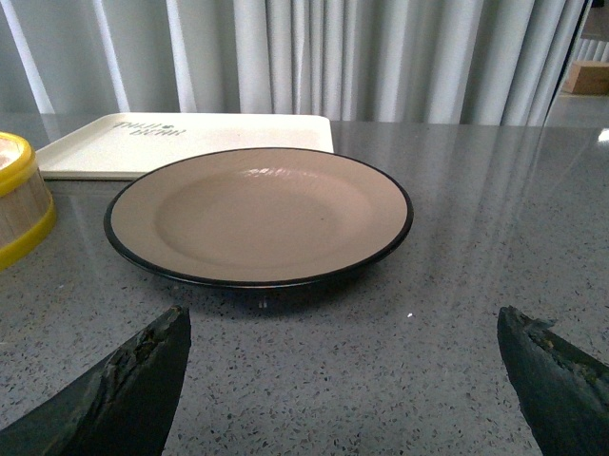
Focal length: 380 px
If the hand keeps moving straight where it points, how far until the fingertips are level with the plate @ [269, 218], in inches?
8.4 in
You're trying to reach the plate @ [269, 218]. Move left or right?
Left
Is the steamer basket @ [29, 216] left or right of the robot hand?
Left
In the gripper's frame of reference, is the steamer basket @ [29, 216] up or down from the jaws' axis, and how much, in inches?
Down by 2.9 in
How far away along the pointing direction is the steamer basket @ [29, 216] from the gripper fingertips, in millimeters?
199 mm
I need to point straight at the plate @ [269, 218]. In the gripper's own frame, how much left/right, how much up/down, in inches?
Left by 1.5 in; down by 3.3 in
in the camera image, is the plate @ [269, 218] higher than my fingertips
Yes
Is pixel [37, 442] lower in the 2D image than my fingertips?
Yes
